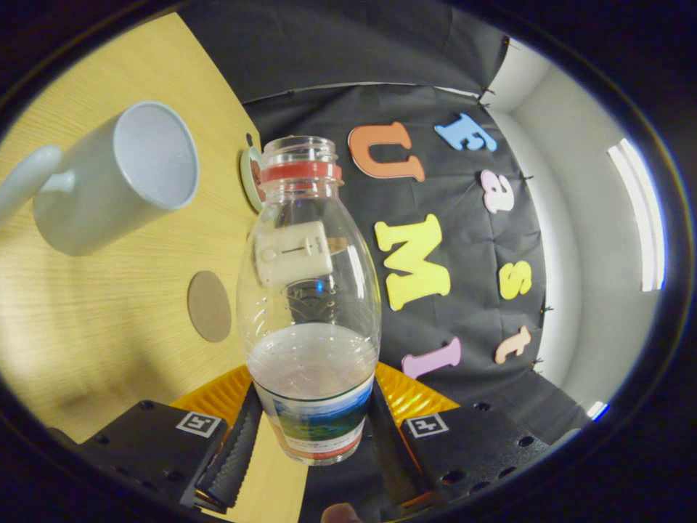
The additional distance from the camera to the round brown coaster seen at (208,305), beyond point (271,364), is 0.207 metres.
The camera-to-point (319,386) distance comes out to 0.084 metres.
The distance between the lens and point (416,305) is 0.891 metres.
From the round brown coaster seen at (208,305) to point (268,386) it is 0.264 metres.
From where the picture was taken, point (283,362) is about 0.084 metres away.
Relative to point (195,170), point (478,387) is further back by 0.822 metres.
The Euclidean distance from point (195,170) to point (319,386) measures 0.154 metres.
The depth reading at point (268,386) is 0.086 metres.
